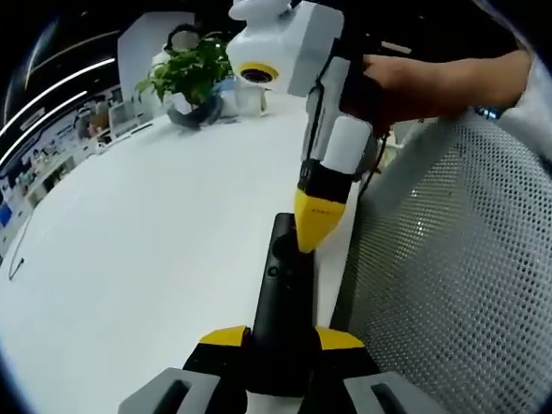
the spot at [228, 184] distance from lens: 0.268 m
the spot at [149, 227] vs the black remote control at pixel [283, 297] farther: The spot at [149, 227]
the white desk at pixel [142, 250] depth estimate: 0.181 m
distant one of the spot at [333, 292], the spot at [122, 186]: The spot at [122, 186]
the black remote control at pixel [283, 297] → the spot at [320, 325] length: 0.037 m
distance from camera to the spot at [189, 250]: 0.180 m
